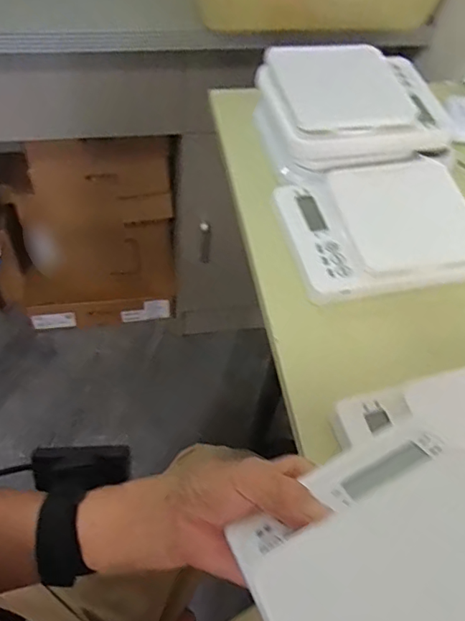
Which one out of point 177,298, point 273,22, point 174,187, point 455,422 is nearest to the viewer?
point 455,422

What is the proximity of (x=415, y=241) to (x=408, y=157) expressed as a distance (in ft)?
0.376

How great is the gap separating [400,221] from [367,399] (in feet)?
0.642

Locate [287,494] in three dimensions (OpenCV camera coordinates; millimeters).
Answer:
(29, 99, 262)

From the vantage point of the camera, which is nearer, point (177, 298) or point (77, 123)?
point (77, 123)

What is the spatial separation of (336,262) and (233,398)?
769mm

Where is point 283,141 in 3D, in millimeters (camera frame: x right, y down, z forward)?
(50, -163, 561)

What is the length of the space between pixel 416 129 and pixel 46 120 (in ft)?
1.896

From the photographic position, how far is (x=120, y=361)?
50.43 inches

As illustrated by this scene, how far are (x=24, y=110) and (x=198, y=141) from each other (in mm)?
275

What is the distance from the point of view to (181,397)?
1204 mm

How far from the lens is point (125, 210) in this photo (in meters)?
1.118

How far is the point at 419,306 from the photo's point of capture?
1.573ft

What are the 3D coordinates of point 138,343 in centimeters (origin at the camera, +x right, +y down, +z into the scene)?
(-24.0, 9.3, 130.8)

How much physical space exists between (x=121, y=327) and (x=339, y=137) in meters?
0.914

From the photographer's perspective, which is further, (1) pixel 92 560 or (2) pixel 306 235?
(2) pixel 306 235

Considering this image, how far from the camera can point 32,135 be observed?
2.901ft

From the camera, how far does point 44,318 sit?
128.6cm

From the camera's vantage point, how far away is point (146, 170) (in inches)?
40.46

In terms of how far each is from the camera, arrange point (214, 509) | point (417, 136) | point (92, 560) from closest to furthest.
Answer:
point (214, 509) < point (92, 560) < point (417, 136)

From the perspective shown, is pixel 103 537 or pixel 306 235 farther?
pixel 306 235

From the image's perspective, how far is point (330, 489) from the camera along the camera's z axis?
10.87 inches

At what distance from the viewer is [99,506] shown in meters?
0.315
